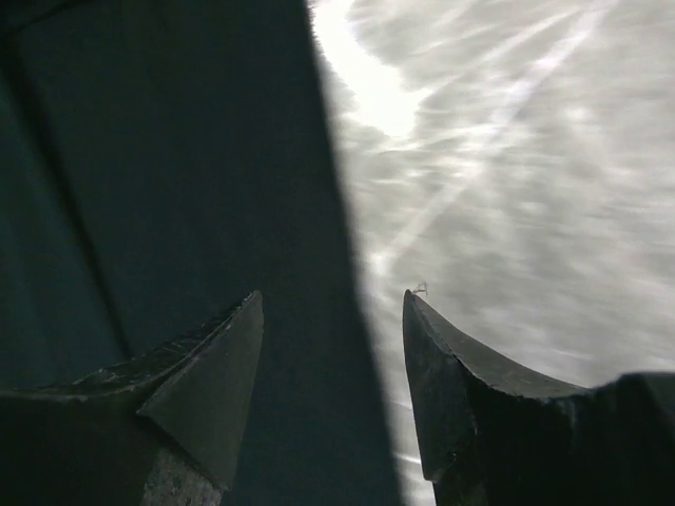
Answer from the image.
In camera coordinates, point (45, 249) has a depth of 275 mm.
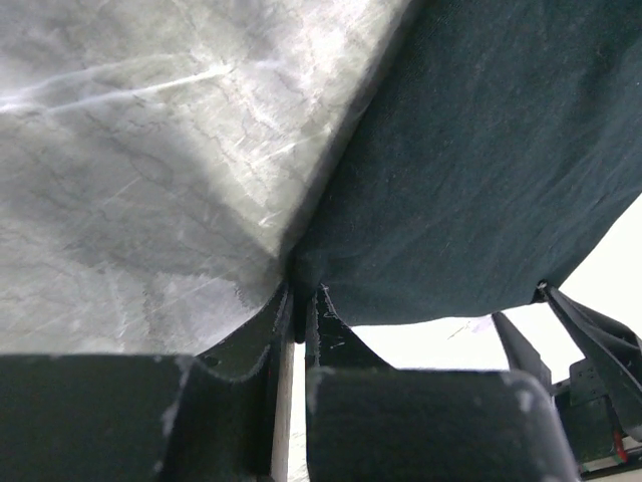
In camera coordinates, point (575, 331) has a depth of 289 mm.
